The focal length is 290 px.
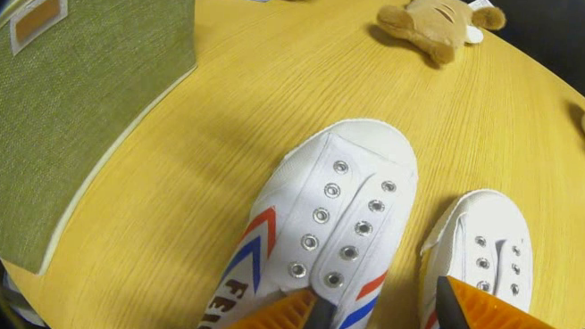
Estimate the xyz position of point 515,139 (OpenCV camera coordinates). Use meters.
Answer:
(0.243, -0.034, 0.255)

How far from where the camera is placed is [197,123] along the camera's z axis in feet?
0.809

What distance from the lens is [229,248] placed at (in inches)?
7.37

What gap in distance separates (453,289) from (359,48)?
320mm

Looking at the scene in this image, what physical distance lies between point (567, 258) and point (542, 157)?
0.141 metres

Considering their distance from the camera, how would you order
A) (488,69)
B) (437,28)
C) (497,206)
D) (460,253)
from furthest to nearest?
(488,69), (437,28), (497,206), (460,253)

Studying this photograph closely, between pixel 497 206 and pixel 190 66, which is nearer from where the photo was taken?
pixel 497 206

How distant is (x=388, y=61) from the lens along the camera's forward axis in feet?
1.047

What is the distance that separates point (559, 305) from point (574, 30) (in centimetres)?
67.2

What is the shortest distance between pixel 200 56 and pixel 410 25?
24.7 centimetres

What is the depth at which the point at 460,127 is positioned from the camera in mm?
260

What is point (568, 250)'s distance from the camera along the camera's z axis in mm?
174

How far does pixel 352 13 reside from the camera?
388 mm

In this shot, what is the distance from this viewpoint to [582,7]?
30.0 centimetres

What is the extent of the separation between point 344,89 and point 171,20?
185 millimetres

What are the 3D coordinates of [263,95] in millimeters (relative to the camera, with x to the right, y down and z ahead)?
(-31, -72, 269)

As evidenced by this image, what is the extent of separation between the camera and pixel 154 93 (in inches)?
9.36

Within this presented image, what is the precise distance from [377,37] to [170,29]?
272 millimetres

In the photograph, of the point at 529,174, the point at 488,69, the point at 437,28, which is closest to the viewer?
the point at 529,174

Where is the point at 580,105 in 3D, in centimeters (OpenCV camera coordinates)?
(51.3, -13.4, 33.2)

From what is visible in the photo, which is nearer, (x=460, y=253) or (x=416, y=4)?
(x=460, y=253)

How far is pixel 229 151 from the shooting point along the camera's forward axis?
232 mm

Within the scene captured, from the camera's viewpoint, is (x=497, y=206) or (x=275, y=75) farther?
(x=275, y=75)
